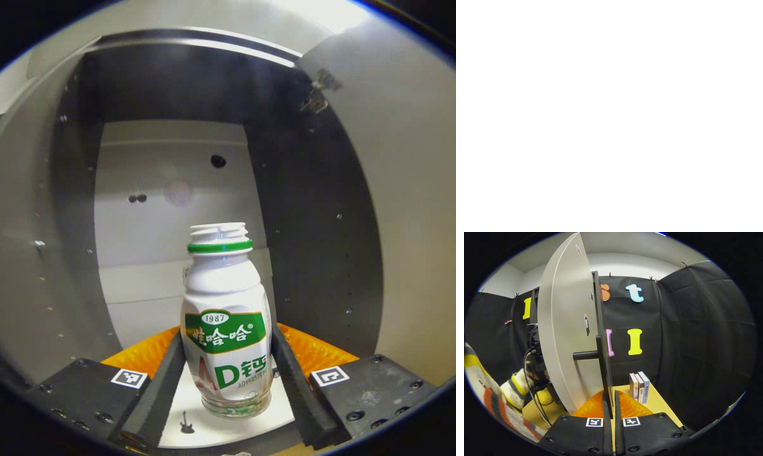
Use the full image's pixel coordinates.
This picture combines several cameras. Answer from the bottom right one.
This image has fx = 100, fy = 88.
what depth is the spot at (644, 339) at
Options: 56.5 cm | 28.4 cm
Answer:
28.4 cm
Estimate the distance between the camera and the yellow table near (658, 406).
Options: 26.7 cm | 14.2 cm
Answer:
14.2 cm
What is the distance between the camera and the spot at (656, 360)?
Options: 75.4 cm | 29.3 cm | 121.0 cm | 47.0 cm
Answer:
29.3 cm
Camera distance of the spot at (665, 317)?
Options: 15.4 cm | 27.0 cm | 8.8 cm
Answer:
27.0 cm
What depth would a depth sensor at the camera report for the spot at (642, 273)?
Options: 26.5 cm | 8.1 cm | 14.6 cm
Answer:
26.5 cm
what depth is the spot at (634, 355) at
Options: 57.5 cm | 28.9 cm | 14.5 cm
Answer:
28.9 cm
